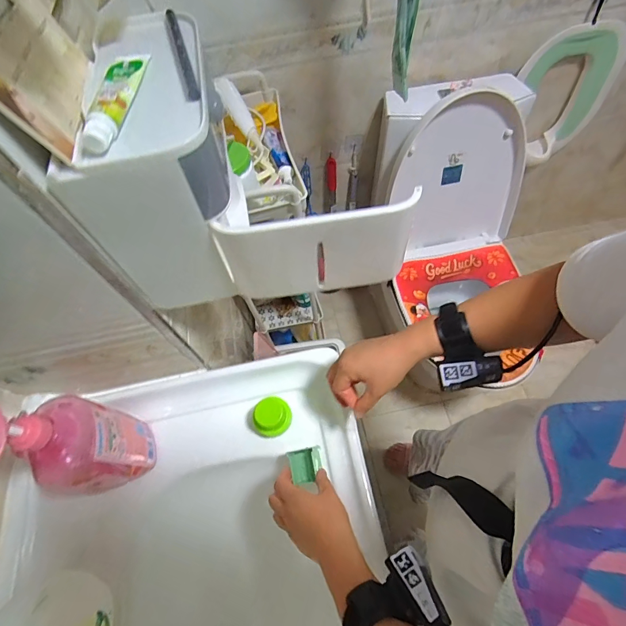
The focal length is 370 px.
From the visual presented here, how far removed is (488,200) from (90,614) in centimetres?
119.2

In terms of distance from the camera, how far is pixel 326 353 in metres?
0.593

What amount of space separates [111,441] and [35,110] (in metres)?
0.378

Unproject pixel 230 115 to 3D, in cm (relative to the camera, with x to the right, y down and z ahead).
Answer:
(-16.6, -39.7, 73.6)

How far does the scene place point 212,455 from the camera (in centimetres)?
59.3

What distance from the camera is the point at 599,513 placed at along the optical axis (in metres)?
0.206

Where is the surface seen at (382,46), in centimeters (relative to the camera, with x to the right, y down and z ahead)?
(15.6, -59.8, 82.5)

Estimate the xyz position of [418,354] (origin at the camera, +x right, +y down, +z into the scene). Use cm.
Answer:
(12.6, 4.9, 43.9)

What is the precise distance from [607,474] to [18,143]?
44.2 cm

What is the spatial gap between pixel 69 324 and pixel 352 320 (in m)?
1.129

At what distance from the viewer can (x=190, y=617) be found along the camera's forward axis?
563mm

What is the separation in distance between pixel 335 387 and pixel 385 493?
0.882m

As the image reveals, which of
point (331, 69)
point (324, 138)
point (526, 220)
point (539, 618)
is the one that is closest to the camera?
point (539, 618)

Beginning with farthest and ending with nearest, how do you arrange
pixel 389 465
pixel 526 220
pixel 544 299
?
pixel 526 220
pixel 389 465
pixel 544 299

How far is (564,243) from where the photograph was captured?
171.8cm

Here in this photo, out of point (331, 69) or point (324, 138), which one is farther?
point (324, 138)

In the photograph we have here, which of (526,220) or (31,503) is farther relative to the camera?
(526,220)

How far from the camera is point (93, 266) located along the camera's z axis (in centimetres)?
34.0

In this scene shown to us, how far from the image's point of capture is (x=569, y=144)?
3.776 feet

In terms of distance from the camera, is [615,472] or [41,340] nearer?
[615,472]

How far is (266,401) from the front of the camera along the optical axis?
0.566 meters

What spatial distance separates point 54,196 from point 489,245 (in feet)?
3.592

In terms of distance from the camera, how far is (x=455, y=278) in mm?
1088
